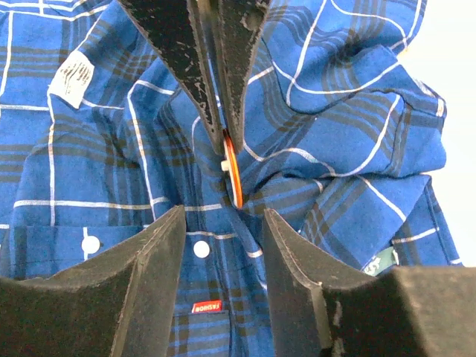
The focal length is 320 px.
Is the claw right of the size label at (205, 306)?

Yes.

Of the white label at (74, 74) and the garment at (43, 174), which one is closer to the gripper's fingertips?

The garment.

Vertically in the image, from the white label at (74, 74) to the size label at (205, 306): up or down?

Down.

